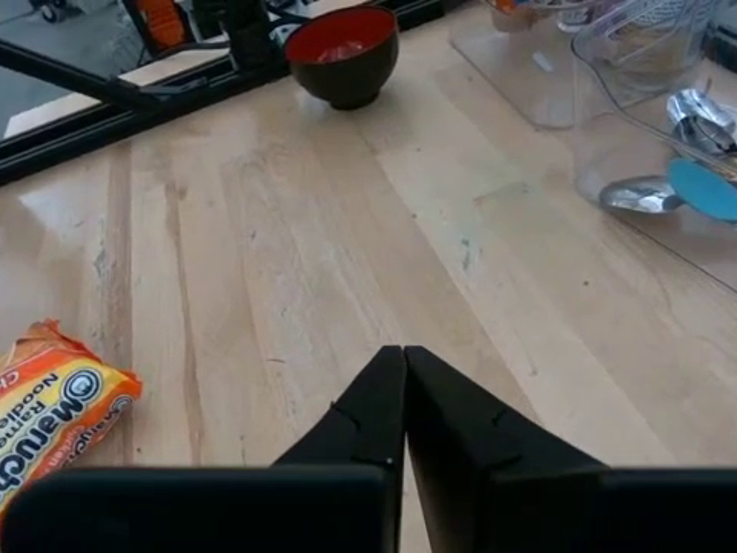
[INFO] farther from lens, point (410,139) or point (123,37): point (123,37)
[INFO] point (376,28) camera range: 0.50 meters
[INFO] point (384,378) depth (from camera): 0.09 meters
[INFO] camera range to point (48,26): 3.44 meters
